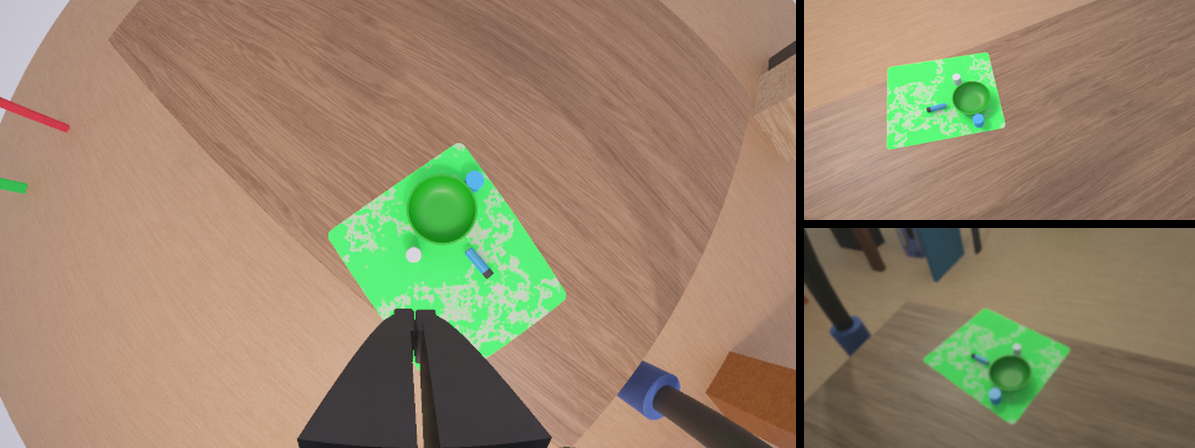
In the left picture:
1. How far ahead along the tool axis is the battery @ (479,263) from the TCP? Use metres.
around 0.294 metres
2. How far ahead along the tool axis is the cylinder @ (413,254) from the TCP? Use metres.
around 0.290 metres
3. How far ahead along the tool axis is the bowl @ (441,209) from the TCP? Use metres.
around 0.334 metres
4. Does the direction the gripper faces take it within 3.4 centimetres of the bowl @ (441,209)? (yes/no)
no
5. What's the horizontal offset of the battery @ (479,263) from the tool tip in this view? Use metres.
0.105 metres right
